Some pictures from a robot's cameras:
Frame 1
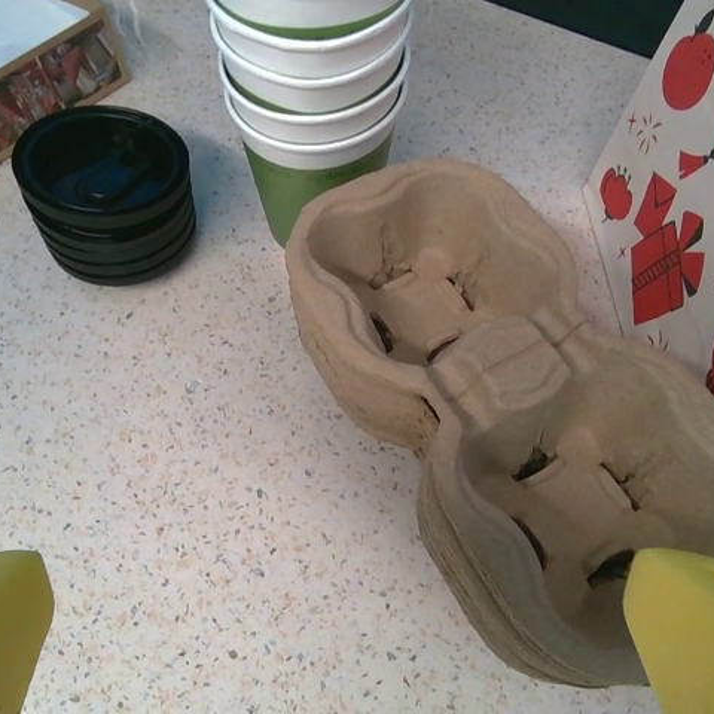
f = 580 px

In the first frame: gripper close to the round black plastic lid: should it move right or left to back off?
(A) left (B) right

B

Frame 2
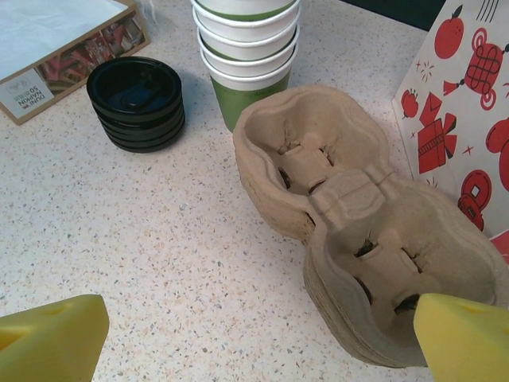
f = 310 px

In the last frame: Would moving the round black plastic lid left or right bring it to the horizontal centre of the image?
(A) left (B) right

B

